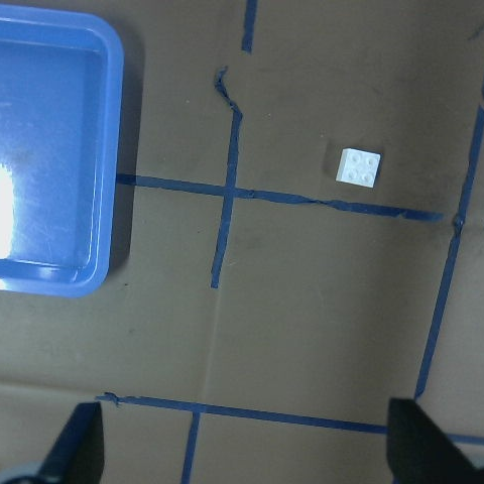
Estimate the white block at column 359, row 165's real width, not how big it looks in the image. 3.6cm
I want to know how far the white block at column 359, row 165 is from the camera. 44.5cm
